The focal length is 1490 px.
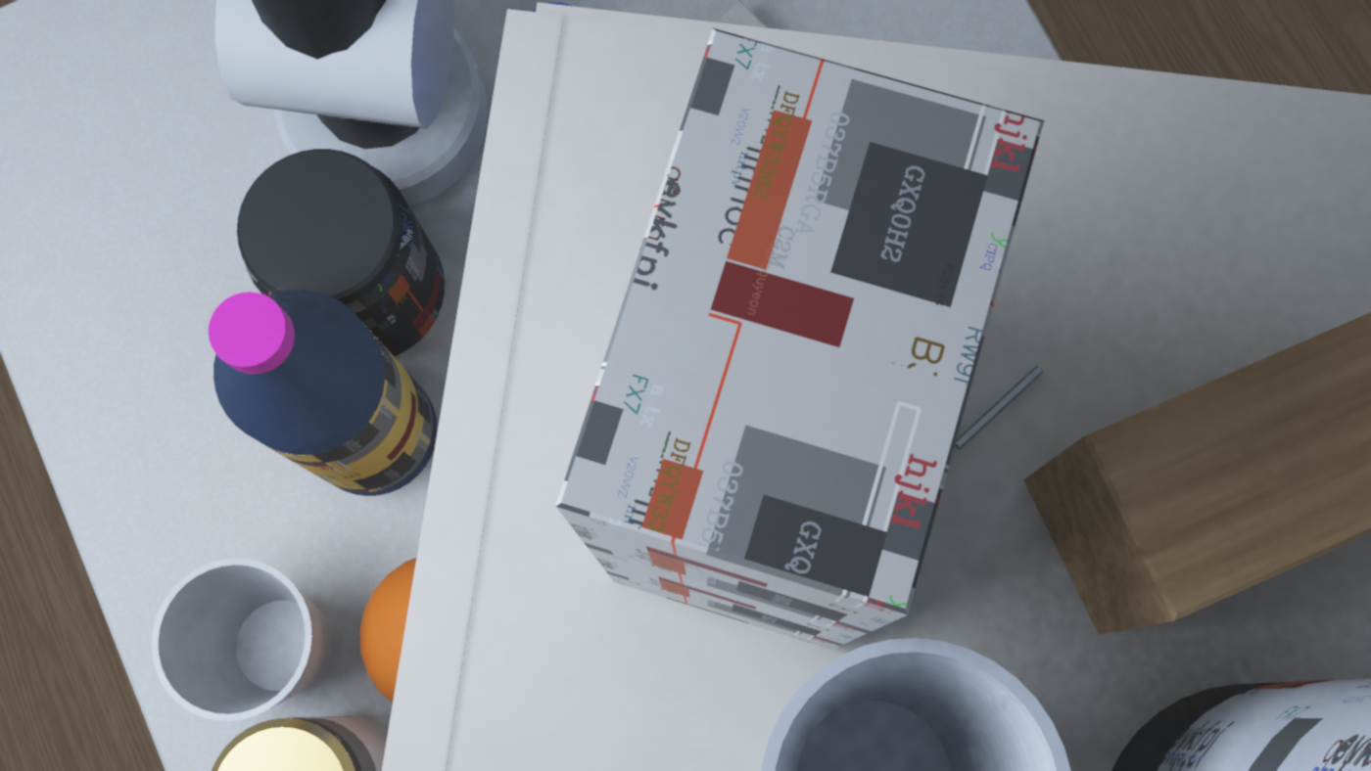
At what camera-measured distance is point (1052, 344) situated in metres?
0.431

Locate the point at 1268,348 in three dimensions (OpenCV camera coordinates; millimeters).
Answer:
(168, -11, 430)

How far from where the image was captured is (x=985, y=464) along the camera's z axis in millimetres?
424

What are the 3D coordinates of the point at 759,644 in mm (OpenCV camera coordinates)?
(21, 72, 415)

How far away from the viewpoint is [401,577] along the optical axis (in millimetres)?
713

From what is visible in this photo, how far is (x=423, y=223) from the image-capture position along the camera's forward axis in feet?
2.678

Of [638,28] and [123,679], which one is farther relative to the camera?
[123,679]

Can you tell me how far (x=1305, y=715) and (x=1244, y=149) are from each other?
198 millimetres

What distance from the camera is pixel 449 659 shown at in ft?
1.360

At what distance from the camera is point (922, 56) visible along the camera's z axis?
45.1 centimetres

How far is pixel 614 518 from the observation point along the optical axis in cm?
25.8

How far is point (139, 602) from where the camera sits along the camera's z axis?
2.543 feet

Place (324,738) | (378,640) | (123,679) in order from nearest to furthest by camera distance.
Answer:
(324,738), (378,640), (123,679)

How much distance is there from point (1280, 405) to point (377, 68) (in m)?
0.461

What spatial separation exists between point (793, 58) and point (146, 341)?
61.5 cm

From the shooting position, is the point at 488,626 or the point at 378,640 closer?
the point at 488,626

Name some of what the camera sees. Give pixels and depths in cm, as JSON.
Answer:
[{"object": "jar", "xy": [343, 243], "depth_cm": 69.3}, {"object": "cup", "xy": [238, 640], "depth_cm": 76.6}]

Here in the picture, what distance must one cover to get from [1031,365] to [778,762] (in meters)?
0.158
